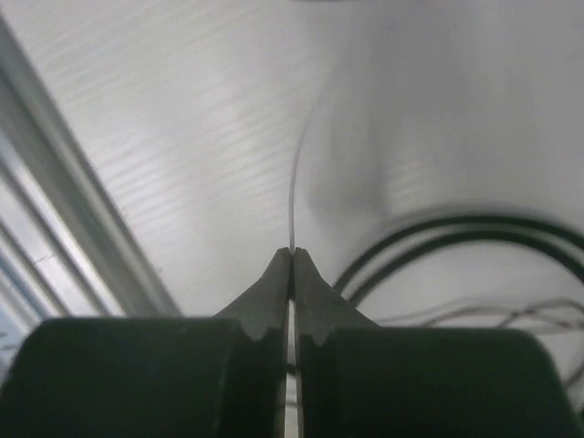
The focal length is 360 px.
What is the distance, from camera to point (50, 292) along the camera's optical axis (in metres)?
0.230

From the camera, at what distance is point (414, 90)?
15.0cm

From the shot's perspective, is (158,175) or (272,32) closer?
(272,32)

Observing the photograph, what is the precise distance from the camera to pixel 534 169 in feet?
0.519

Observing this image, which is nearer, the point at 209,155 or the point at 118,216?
the point at 209,155

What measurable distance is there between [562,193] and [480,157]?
0.042 m

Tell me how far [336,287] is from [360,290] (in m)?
0.013

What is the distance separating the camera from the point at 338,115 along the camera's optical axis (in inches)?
6.23

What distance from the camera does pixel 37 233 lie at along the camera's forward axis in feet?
0.689

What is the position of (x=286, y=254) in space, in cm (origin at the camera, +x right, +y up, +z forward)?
(-0.4, -1.4, 14.2)

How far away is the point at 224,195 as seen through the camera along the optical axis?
0.598 feet

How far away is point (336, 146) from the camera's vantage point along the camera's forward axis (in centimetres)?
16.4

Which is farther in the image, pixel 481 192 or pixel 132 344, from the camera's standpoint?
pixel 481 192

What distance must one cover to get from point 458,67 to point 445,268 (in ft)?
0.312

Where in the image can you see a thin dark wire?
[291,206]

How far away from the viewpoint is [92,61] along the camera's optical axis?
0.163 meters

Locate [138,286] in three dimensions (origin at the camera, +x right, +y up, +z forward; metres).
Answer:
(-0.097, -0.042, 0.217)

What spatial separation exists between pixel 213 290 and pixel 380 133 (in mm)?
128
